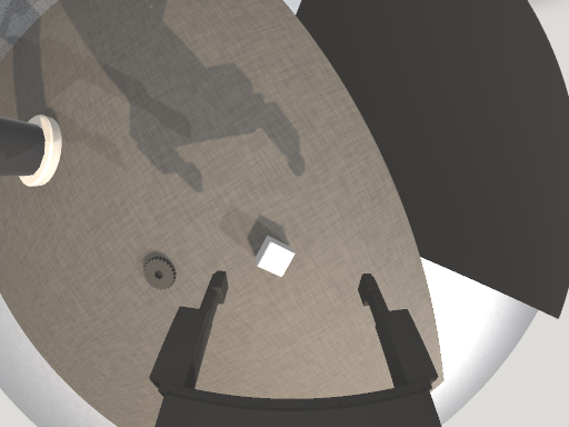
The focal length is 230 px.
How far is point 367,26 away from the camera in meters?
0.449

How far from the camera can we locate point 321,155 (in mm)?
236

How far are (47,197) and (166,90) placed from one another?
8.14 inches

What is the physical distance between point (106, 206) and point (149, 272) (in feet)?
0.292

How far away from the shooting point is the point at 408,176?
71.2 centimetres

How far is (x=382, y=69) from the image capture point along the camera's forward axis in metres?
0.522

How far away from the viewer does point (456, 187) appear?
0.521m

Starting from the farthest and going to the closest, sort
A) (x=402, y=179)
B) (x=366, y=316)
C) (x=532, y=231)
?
1. (x=402, y=179)
2. (x=532, y=231)
3. (x=366, y=316)

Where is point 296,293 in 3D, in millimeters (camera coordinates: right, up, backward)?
(13, -91, -252)

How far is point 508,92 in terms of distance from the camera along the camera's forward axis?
239mm

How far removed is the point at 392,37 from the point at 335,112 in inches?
17.07

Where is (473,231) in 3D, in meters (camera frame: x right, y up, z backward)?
(0.567, -0.055, -0.520)

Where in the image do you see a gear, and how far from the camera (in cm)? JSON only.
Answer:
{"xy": [161, 267], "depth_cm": 21.2}

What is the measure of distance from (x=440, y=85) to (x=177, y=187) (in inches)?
22.52

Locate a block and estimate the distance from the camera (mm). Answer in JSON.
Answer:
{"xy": [275, 256], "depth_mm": 213}

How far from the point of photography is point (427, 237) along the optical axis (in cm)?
77.9

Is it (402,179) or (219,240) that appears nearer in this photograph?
(219,240)

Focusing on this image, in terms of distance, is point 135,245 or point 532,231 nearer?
point 135,245

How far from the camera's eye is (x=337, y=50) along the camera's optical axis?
2.063 ft
